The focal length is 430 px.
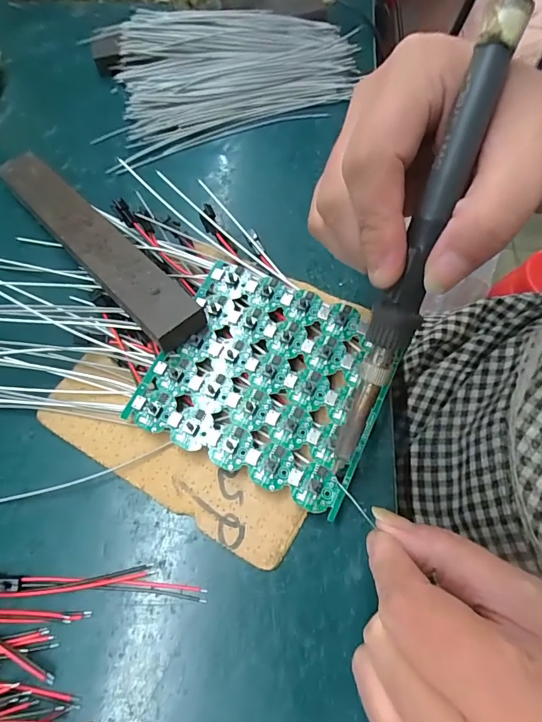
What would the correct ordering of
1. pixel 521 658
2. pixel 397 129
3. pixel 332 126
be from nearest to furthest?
pixel 521 658, pixel 397 129, pixel 332 126

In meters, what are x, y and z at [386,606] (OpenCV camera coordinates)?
(0.037, 0.079, 0.136)

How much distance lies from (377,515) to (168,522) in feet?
0.330

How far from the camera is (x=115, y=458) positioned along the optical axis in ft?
0.721

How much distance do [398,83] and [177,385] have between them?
0.528ft

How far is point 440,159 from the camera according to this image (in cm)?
15.5

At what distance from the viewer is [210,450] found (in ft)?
0.689

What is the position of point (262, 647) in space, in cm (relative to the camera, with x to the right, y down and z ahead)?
(-0.4, 12.3, 18.0)

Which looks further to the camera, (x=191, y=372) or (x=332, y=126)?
(x=332, y=126)

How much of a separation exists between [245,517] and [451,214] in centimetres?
15.7

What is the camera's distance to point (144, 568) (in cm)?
19.7

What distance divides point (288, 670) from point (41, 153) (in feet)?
1.245

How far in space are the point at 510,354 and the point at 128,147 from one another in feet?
1.077

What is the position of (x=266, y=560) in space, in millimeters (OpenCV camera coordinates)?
(-2, 93, 195)

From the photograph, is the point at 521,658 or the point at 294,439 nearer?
the point at 521,658

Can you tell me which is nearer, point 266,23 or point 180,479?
point 180,479

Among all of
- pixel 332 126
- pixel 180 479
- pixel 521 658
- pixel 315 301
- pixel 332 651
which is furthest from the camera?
pixel 332 126

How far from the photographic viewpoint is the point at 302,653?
0.589 ft

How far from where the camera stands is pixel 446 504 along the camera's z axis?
0.295m

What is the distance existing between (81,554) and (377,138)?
0.707ft

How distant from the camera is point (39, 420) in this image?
0.230m

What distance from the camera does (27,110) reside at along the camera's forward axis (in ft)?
1.182

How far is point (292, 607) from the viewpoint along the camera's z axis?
0.617 ft
